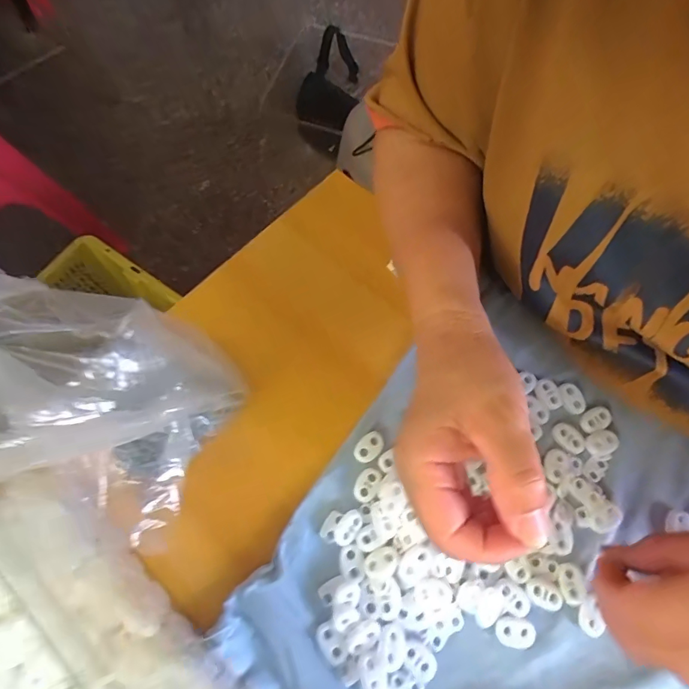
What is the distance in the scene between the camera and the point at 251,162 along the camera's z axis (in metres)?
1.08

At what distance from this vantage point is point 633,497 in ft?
0.94

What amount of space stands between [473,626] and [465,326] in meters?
0.18

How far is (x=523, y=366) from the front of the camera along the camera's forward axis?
0.32 m

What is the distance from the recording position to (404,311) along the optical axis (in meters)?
0.34

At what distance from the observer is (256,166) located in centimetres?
106.7

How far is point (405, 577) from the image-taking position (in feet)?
0.85

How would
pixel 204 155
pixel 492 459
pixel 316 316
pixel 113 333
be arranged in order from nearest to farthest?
pixel 492 459, pixel 113 333, pixel 316 316, pixel 204 155

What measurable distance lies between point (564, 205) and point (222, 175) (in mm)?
990

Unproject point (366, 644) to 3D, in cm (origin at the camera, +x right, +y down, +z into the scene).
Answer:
(1.3, 17.2, 25.0)

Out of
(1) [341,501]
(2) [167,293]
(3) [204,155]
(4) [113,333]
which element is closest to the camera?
(4) [113,333]

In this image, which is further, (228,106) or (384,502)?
(228,106)

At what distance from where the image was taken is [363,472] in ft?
0.95

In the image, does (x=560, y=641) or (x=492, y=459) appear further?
(x=560, y=641)

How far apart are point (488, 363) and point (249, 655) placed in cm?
21.5

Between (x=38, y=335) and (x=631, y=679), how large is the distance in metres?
0.38

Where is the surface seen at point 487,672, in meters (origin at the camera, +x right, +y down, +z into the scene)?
(0.083, 0.190, 0.253)

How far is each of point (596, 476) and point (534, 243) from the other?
0.531 feet

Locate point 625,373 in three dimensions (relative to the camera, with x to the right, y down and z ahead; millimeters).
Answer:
(181, 19, 281)

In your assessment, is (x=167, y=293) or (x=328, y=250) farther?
(x=167, y=293)

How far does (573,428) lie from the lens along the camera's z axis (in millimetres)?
301

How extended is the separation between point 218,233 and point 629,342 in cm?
93.3

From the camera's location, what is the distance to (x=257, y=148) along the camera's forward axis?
1.09 metres
